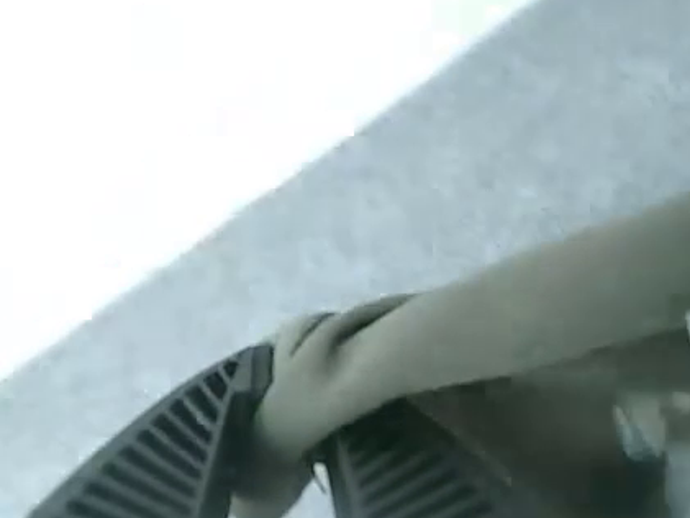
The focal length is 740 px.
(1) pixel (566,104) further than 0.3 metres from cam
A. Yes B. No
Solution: A
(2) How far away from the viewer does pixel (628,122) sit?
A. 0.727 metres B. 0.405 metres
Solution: B
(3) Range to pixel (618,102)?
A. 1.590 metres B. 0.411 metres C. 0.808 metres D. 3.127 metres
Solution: B
